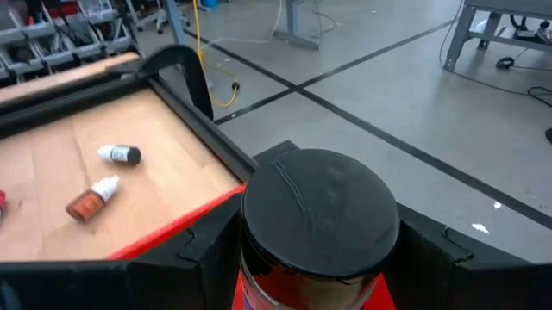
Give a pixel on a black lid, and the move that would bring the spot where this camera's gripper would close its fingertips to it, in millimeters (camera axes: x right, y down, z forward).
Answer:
(319, 214), offset (0, -3, -36)

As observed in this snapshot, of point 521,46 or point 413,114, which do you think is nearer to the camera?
point 413,114

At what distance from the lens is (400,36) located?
2801 millimetres

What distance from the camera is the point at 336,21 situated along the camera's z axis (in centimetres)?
330.4

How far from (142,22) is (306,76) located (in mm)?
2506

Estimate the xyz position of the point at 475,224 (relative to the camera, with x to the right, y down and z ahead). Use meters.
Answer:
(0.832, 0.286, 1.164)

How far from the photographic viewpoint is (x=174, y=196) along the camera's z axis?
25.8 cm

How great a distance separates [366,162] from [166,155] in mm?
1334

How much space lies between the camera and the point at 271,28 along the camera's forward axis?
3.278 m

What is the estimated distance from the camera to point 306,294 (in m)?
0.069

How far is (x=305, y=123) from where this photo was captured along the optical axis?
5.926ft

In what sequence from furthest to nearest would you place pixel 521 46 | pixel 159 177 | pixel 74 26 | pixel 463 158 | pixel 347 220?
pixel 521 46, pixel 74 26, pixel 463 158, pixel 159 177, pixel 347 220

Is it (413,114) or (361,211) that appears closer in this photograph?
(361,211)

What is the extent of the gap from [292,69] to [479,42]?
5.771 feet

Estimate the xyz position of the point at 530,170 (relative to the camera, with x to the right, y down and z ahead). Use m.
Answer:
(1.244, 0.067, 1.365)

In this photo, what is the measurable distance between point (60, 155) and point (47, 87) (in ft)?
0.693

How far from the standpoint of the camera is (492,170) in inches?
54.34

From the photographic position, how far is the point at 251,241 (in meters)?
0.072
